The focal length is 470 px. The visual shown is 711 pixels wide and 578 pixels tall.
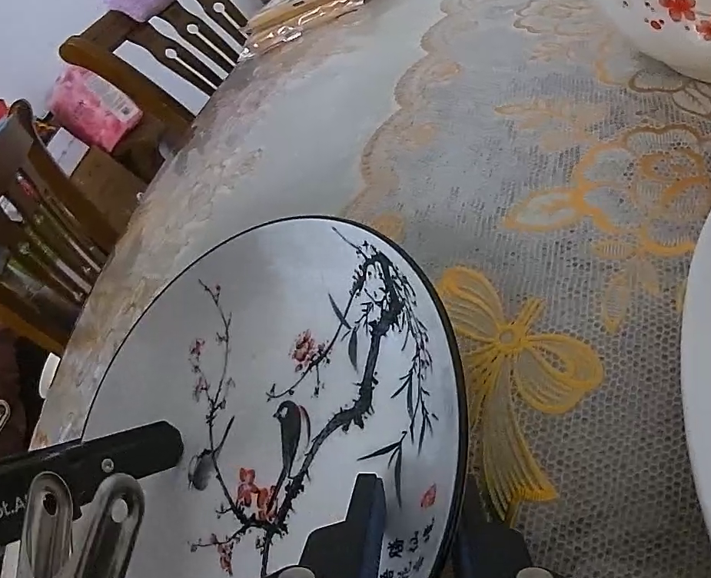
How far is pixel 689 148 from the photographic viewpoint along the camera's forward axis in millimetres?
142

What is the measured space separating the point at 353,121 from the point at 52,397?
0.960ft

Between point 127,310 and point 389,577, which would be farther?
point 127,310

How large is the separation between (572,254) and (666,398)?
0.190 ft

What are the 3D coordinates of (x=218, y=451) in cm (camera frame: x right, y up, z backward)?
(-5.5, -6.1, -17.1)

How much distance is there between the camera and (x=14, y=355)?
1013 millimetres

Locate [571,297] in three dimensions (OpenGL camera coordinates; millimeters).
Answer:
(66, -1, -136)

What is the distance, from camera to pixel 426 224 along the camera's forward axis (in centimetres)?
18.6

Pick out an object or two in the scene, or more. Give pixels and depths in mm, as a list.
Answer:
- painted plate (295,406): 161 mm

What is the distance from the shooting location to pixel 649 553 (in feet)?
0.281

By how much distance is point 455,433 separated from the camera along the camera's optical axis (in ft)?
0.339

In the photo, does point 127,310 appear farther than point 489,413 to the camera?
Yes

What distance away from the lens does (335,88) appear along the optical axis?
304 mm

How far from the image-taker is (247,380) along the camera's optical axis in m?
0.180

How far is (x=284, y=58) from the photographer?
406 mm

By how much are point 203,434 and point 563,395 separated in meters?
0.137

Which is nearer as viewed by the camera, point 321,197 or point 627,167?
point 627,167

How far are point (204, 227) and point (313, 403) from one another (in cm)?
17.2
